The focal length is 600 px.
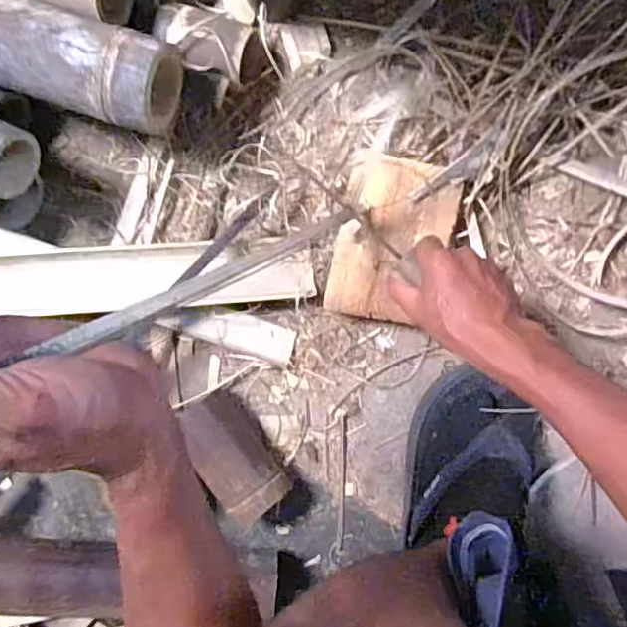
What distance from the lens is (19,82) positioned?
0.552m

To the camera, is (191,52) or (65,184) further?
(65,184)

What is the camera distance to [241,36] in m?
0.591

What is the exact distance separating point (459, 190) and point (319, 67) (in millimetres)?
199

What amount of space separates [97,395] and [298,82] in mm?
485

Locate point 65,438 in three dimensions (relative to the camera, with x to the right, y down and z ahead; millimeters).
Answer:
(-102, 51, 244)

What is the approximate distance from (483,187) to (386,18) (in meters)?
0.192

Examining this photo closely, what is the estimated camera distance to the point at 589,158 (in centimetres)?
60.8

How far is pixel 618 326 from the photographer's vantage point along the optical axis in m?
0.615

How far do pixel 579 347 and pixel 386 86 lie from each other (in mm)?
337

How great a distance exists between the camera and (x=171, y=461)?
0.929 ft

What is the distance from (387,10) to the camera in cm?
59.1

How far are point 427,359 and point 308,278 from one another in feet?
0.506

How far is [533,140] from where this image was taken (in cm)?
59.8

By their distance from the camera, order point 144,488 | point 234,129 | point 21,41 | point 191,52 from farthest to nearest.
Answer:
1. point 234,129
2. point 191,52
3. point 21,41
4. point 144,488

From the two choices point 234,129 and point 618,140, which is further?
point 234,129

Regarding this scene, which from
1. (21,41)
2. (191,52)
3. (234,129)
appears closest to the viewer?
(21,41)

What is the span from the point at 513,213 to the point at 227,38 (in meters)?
0.334

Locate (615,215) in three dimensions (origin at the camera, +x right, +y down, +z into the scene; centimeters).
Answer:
(30.6, -9.9, 61.0)

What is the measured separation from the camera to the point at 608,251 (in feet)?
2.002

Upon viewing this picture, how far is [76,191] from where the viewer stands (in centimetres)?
67.9

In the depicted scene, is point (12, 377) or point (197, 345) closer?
point (12, 377)

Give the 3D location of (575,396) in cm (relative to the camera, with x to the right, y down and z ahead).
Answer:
(18.1, 5.8, 41.3)
